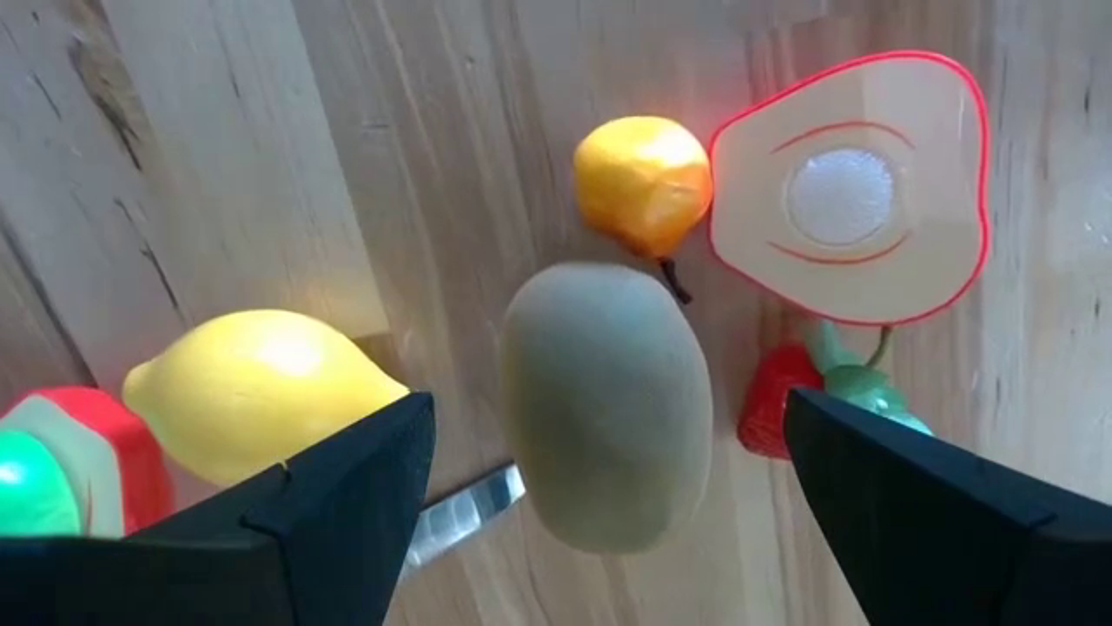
Facing the camera, which way do I nudge the yellow lemon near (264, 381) so it gets nearer the brown-green kiwi, my right or left?
left

Would a block dropped immediately to the image-left of the brown-green kiwi crowd the space between the brown-green kiwi and the yellow lemon?
yes

